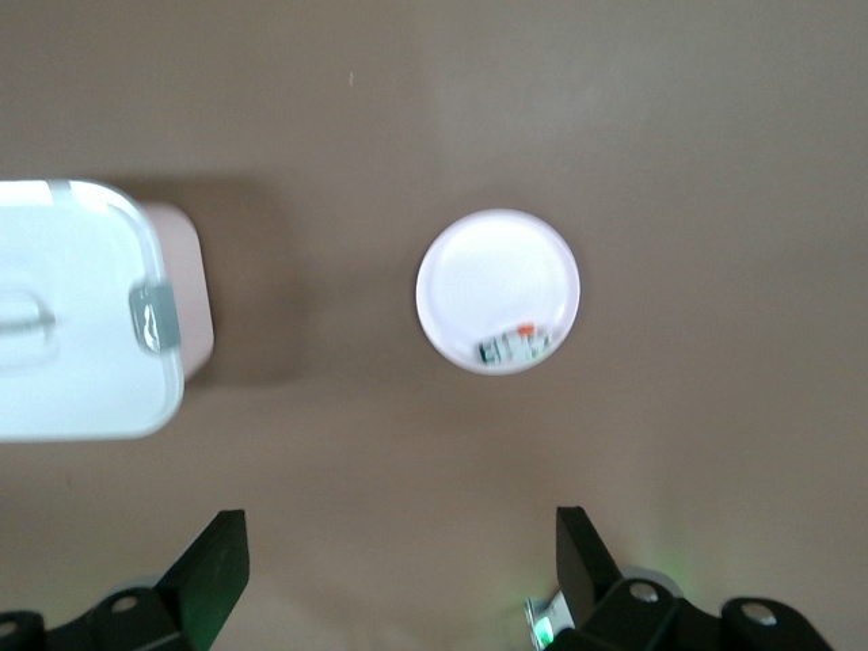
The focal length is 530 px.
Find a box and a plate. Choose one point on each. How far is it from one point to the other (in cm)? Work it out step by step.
Box: at (68, 327), depth: about 48.1 cm
Plate: at (495, 271), depth: about 59.5 cm
Gap across the image: about 41.2 cm
Depth gap = 59.5 - 48.1 = 11.4 cm
Straight-line distance = sqrt(gap across the image^2 + depth gap^2) = sqrt(41.2^2 + 11.4^2) = 42.7 cm
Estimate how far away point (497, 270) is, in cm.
59.4
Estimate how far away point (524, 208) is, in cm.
58.1
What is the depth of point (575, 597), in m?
0.130
